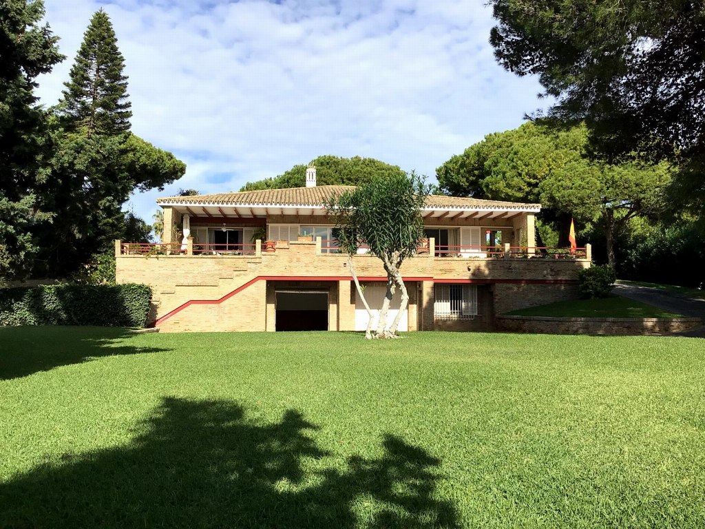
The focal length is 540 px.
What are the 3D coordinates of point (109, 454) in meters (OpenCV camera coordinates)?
(-2.20, 1.72, 4.91)

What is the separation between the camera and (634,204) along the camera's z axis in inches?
1337

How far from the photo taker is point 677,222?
866 inches

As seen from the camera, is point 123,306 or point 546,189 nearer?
point 123,306

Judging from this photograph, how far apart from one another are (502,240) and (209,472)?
95.2 feet

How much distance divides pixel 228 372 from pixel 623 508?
7197 millimetres

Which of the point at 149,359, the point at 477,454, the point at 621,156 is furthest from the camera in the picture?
the point at 621,156

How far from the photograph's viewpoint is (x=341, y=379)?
8820 mm

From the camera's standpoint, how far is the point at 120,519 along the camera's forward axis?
361 cm

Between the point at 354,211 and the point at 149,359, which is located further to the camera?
the point at 354,211

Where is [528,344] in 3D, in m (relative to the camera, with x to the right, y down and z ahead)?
(4.76, 2.15, 14.69)

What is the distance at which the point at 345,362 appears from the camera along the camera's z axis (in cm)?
1092

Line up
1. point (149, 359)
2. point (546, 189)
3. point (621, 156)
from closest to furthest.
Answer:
point (149, 359), point (621, 156), point (546, 189)

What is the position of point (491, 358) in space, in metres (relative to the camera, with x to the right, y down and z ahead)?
(2.93, 1.99, 11.48)

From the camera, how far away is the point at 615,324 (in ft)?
66.8

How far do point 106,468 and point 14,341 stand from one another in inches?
498

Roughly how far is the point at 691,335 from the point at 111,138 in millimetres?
18273

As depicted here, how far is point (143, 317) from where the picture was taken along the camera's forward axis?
2288 cm

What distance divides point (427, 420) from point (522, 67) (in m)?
12.3

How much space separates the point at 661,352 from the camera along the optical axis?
11609 millimetres

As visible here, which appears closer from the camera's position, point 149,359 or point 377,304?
point 149,359

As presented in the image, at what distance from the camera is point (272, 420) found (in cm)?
607

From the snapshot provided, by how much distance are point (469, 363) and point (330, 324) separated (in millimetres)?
14877
